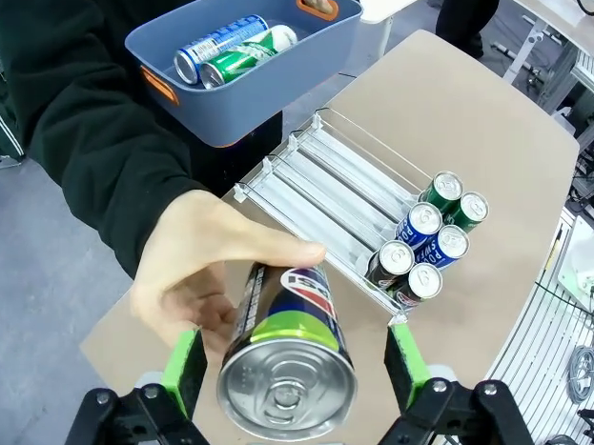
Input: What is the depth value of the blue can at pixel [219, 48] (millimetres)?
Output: Depth: 382 mm.
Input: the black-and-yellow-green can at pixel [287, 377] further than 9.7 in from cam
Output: No.
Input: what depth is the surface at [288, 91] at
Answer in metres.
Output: That's 0.402 m.
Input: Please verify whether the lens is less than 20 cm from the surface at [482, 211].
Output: No.
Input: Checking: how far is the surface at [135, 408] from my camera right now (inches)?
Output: I'd say 3.4 in.
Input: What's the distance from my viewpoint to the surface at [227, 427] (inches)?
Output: Somewhere near 19.0 in.
